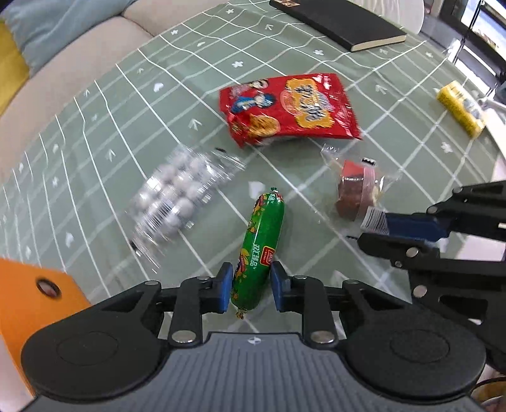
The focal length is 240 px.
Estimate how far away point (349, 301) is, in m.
0.083
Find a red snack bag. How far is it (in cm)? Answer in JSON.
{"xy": [289, 109], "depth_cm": 18.5}
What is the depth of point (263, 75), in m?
0.238
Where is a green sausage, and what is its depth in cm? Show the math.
Position in the image: (259, 245)
Opposite edges: (241, 248), (273, 257)
Size in the image = sqrt((273 - 241)**2 + (257 - 248)**2) = 33 px
Physical size ~ 2.1 cm
Depth = focal length * physical size / size in the image = 240 * 2.1 / 33 = 15.3 cm
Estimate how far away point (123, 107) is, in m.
0.253
